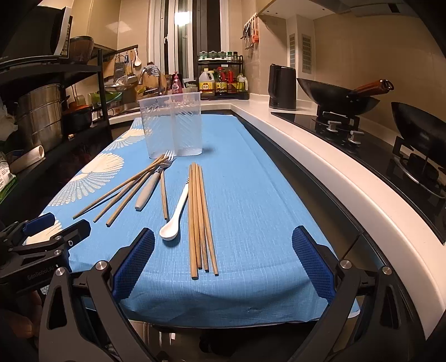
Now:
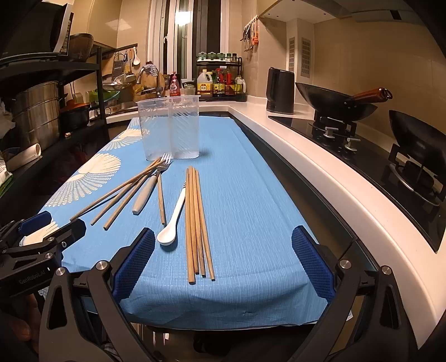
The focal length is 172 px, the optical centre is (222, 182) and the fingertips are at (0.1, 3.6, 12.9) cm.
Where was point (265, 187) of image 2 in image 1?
[270, 182]
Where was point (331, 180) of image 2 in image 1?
[336, 173]
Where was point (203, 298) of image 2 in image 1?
[206, 293]
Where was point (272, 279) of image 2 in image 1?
[278, 274]
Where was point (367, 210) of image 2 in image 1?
[373, 201]
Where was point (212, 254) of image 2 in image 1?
[216, 249]
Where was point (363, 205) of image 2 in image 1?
[369, 196]
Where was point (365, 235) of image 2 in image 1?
[372, 228]
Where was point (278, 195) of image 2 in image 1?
[284, 190]
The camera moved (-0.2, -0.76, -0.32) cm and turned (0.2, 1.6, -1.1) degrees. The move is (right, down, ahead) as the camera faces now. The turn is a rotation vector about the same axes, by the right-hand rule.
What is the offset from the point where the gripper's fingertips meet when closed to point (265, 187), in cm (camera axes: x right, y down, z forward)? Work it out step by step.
Same point in image 1: (270, 182)
Lens distortion: small
Corrected for the turn = (270, 182) rotated by (-0.2, -1.6, 1.1) degrees = (265, 183)
Shift in y = 183 - 187 = -4 px, too small to triangulate
Estimated depth ≈ 31.0 cm
Right of the camera ≈ 8.0 cm
Down from the camera ≈ 0.8 cm
From the fingertips = (right, down, depth) - fingertips = (8.0, 0.8, 31.0) - (0.1, 3.6, 12.9) = (7.9, -2.8, 18.1) cm
Between the fingers? no
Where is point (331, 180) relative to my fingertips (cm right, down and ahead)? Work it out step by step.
Same point in image 1: (336, 173)
Lens distortion: too large to triangulate
Estimated depth ≈ 23.4 cm
Right of the camera ≈ 17.4 cm
Down from the camera ≈ -0.3 cm
From the fingertips = (right, down, depth) - fingertips = (17.4, -0.3, 23.4) - (0.1, 3.6, 12.9) = (17.3, -3.9, 10.5) cm
Between the fingers? no
